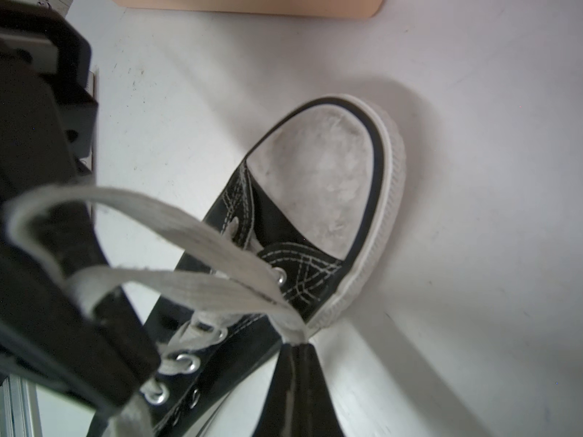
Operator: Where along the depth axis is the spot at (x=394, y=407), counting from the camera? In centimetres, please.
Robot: 10.8 centimetres.
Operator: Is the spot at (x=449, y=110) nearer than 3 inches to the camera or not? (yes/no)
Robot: No.
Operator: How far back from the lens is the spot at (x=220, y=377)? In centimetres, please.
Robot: 11.5 centimetres.
